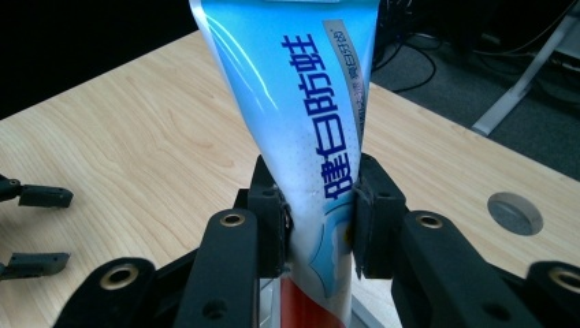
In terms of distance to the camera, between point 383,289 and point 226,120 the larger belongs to point 226,120.
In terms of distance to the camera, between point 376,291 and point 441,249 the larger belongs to point 376,291.
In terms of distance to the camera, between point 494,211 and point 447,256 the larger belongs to point 494,211.
